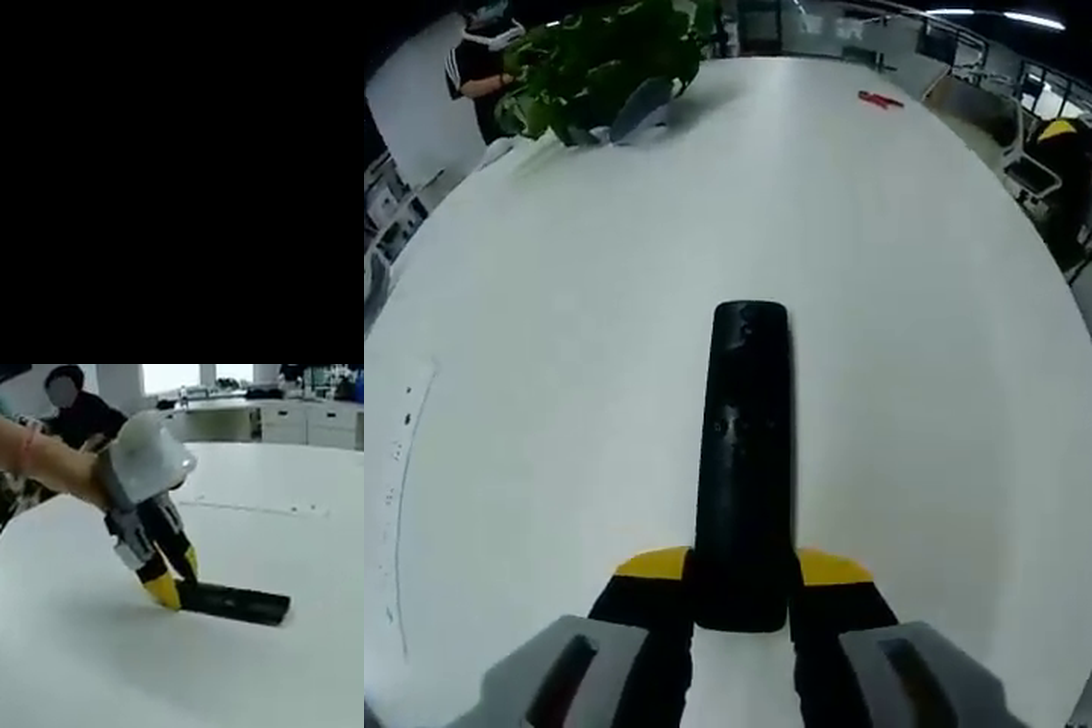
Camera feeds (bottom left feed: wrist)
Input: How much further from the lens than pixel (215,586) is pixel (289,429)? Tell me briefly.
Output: The difference in camera distance, pixel (289,429) minus pixel (215,586), is 2.219 metres.
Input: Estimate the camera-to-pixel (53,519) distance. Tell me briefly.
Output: Looking through the camera, pixel (53,519) is about 0.827 metres away.
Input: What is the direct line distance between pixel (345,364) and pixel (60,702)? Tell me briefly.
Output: Straight-line distance, pixel (345,364) to pixel (60,702): 5.434 metres.
